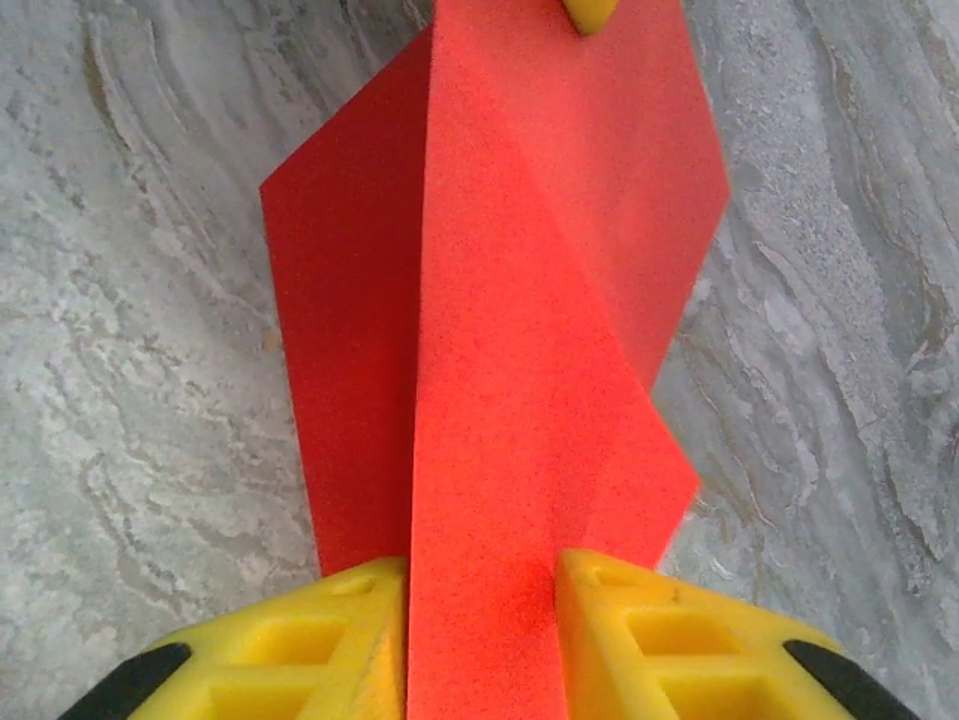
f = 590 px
Checking: how far is the paper at pixel (525, 300) from my camera right now (cm)? Roughly is fine.
10
In the camera's picture, would you move the gripper up or down to point at the paper at pixel (525, 300)?
up
